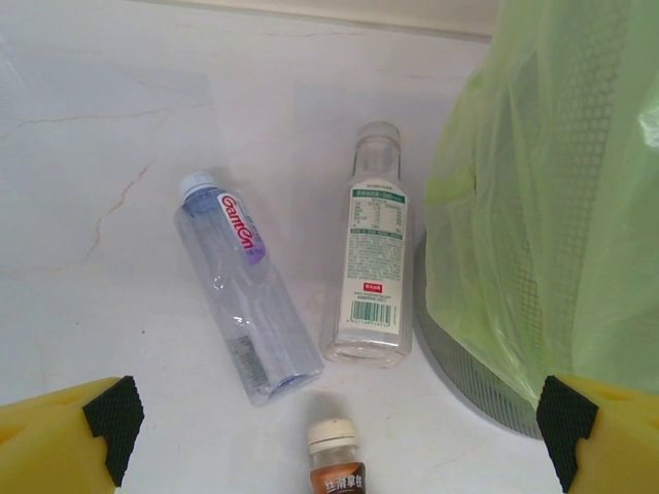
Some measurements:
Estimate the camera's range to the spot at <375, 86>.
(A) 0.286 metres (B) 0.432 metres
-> B
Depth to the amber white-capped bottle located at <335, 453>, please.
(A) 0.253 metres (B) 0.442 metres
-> A
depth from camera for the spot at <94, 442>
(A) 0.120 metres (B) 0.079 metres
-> B
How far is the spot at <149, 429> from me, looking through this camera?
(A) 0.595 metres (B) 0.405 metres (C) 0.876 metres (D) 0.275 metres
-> D
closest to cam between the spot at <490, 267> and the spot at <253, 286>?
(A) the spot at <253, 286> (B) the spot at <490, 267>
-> B
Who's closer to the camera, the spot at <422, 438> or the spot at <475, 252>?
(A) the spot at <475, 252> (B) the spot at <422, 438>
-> A
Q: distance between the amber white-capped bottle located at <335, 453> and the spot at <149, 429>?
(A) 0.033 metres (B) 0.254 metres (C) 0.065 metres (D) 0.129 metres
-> D
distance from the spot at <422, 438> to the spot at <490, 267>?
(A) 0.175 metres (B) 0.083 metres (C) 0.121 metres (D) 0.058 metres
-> A
